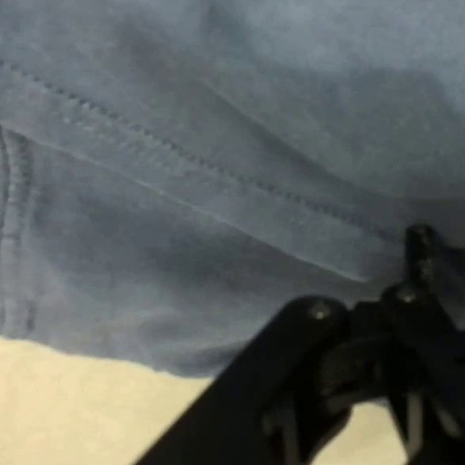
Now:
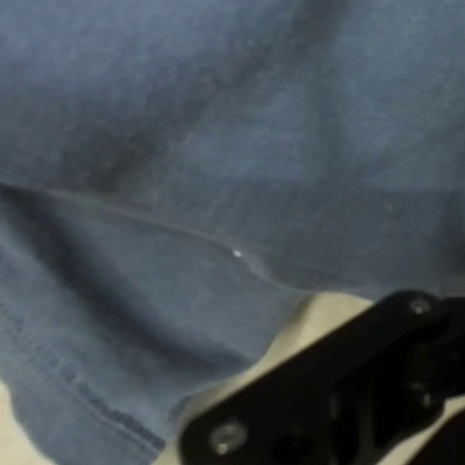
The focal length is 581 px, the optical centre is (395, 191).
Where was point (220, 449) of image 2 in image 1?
on the gripper
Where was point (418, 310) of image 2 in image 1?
on the gripper
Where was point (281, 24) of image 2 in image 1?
out of view
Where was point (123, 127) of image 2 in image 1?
out of view
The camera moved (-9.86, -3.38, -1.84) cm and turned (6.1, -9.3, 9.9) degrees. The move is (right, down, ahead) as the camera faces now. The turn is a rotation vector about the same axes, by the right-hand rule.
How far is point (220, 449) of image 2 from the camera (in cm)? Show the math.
Same point in image 1: it moves with the camera, so can't triangulate
Estimated depth ≈ 8.3 cm
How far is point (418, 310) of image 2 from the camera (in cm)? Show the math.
Same point in image 1: it moves with the camera, so can't triangulate
Estimated depth ≈ 11.8 cm
